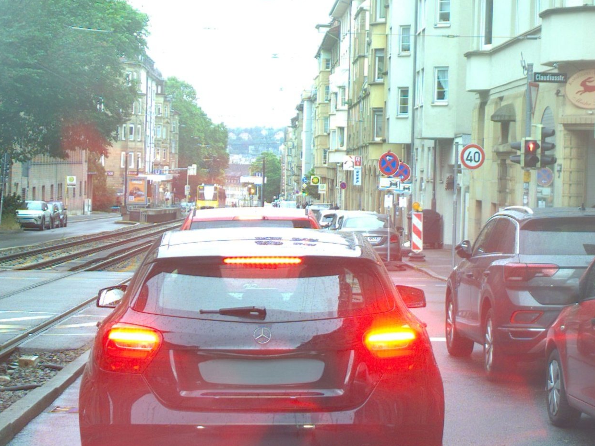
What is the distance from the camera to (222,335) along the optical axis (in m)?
7.56

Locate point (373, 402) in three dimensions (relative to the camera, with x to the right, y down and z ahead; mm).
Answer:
(349, 823, 7605)

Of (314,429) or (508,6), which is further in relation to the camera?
(508,6)

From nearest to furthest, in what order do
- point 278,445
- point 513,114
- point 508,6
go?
1. point 278,445
2. point 513,114
3. point 508,6

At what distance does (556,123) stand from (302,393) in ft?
105

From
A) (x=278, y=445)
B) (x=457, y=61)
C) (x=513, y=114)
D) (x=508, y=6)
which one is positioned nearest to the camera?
(x=278, y=445)

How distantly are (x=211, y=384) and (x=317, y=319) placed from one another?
0.57m

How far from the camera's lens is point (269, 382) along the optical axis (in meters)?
7.59

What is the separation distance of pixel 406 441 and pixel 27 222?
71.5 meters

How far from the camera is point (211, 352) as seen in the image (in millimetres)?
7624

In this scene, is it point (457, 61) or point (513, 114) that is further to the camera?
point (457, 61)

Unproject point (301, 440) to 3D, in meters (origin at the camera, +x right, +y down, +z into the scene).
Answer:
(0.02, 0.98, 7.51)

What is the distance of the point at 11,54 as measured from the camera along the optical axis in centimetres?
5559

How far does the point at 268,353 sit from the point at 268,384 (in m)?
0.14

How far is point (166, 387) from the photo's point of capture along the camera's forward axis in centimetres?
759

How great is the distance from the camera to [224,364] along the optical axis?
24.8ft

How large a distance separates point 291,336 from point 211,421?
548mm

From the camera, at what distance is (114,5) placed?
74739 millimetres

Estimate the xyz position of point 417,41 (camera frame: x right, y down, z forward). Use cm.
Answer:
(533, -801, 7285)

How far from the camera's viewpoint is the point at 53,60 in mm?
59052

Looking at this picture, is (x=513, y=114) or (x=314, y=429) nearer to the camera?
(x=314, y=429)

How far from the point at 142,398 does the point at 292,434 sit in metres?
0.72

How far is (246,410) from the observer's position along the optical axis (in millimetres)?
7560
